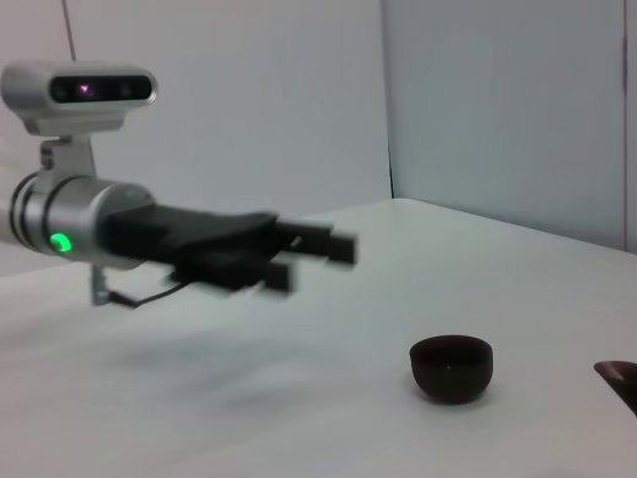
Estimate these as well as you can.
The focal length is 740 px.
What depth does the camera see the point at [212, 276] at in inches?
Approx. 17.7 inches
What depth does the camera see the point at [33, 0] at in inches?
Approx. 30.9 inches
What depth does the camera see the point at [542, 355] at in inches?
Approx. 20.2 inches
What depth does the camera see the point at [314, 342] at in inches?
Approx. 22.5 inches
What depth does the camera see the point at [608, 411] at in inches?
Approx. 17.1 inches
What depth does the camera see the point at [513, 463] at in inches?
Approx. 15.3 inches
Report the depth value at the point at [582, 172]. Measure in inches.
Approx. 29.8 inches
